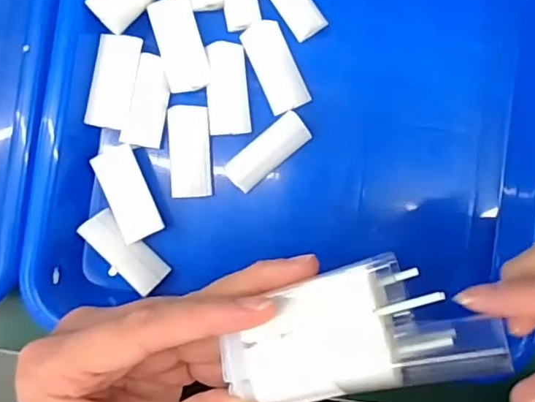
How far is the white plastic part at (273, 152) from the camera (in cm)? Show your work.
Edges: (231, 182), (302, 121)
Actual size: about 4.8 cm
Size in pixels = sqrt((302 - 231)^2 + (182 - 121)^2) = 94 px
Focal length: about 540 px
Distance = focal length * actual size / size in pixels = 540 * 4.8 / 94 = 27.6 cm
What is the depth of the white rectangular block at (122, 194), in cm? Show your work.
Edges: (106, 148), (145, 238)
Actual size: about 4.8 cm
Size in pixels = sqrt((145 - 106)^2 + (238 - 148)^2) = 98 px
Distance = focal length * actual size / size in pixels = 540 * 4.8 / 98 = 26.4 cm
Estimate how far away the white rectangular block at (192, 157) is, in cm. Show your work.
Edges: (185, 105), (191, 199)
Actual size: about 4.7 cm
Size in pixels = sqrt((191 - 185)^2 + (199 - 105)^2) = 94 px
Distance = focal length * actual size / size in pixels = 540 * 4.7 / 94 = 27.0 cm
